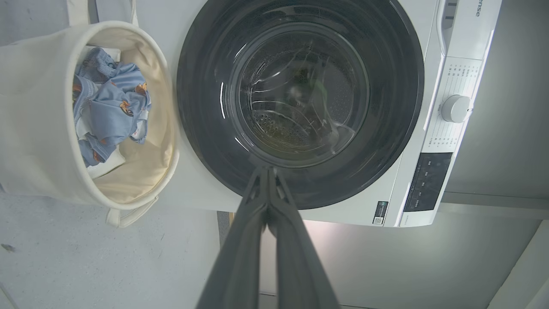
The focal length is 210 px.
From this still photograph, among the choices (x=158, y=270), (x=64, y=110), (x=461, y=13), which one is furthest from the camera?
(x=158, y=270)

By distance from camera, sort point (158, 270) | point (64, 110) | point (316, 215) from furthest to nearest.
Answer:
1. point (158, 270)
2. point (316, 215)
3. point (64, 110)

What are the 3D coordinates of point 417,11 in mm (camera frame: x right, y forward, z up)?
(253, 360, 245)

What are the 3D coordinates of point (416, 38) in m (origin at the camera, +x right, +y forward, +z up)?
(0.245, 0.355, 0.193)

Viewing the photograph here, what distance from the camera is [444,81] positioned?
1.368ft

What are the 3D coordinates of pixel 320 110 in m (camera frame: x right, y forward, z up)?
(0.102, 0.471, 0.089)

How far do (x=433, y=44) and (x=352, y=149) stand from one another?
24.6cm

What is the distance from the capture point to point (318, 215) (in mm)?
528

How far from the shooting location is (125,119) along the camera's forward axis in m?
0.313

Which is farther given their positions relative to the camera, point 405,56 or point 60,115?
point 405,56

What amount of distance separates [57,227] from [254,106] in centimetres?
50.7

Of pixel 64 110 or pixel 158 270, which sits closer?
pixel 64 110

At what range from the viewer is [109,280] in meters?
0.582

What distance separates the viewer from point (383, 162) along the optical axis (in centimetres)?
43.5

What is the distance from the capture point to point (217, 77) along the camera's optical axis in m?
0.449

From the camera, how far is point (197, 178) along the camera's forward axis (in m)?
0.553

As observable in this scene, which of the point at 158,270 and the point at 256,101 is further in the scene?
the point at 158,270

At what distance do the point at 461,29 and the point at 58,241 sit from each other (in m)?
0.930

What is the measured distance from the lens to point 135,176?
0.414m

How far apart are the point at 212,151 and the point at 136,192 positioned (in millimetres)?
164

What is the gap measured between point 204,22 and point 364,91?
0.341 metres

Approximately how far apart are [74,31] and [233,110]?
294mm

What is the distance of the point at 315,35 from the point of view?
41.9 centimetres
